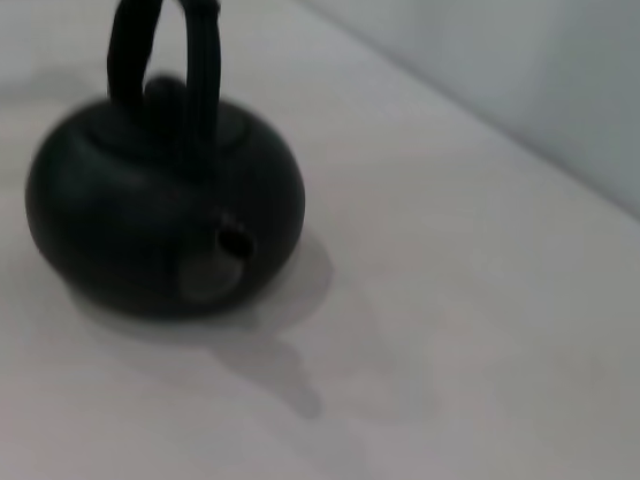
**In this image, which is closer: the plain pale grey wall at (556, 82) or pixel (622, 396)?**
Pixel (622, 396)

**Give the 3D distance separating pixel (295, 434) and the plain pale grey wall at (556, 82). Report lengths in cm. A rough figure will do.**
31cm

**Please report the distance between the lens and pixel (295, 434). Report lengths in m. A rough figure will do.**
0.28m

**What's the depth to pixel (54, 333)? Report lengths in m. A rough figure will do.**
0.32m

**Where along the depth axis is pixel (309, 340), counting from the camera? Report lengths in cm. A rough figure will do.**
33cm

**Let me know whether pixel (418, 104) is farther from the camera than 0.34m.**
Yes

